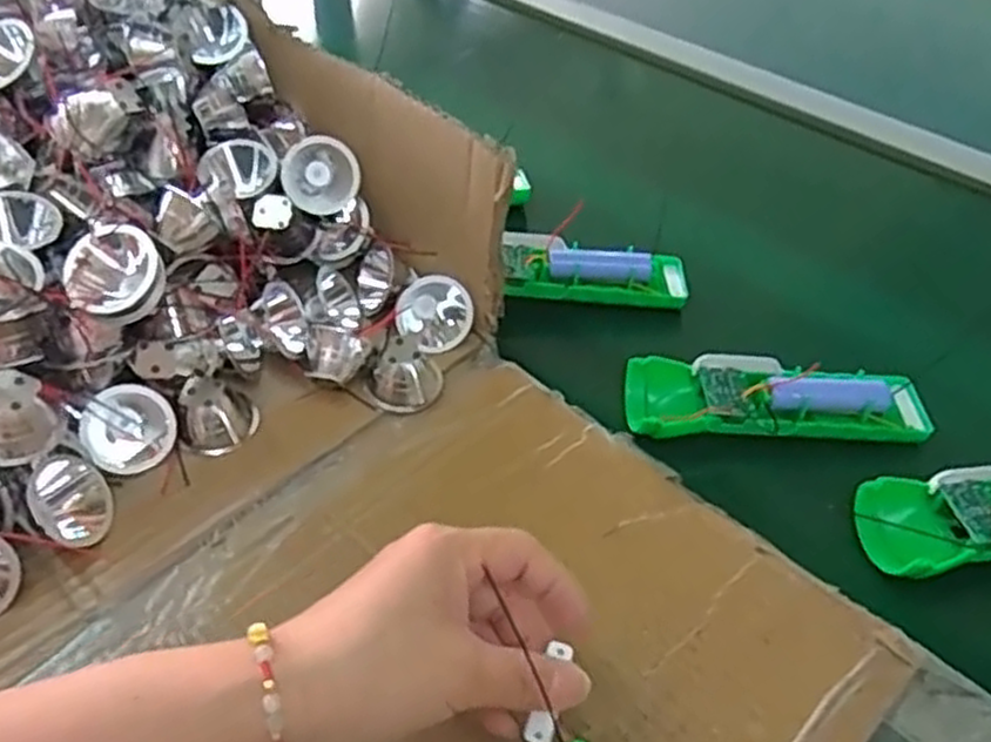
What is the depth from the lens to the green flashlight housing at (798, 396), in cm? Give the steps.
Edge pixels: (624, 394), (922, 402)
Physical size across the view ≈ 16.3 cm
Size in the image = √((922 - 624)² + (402 - 394)²) = 298 px
Focal length ≈ 880 px
Distance from the camera = focal length × physical size / size in the image = 880 × 16.3 / 298 = 48.1 cm
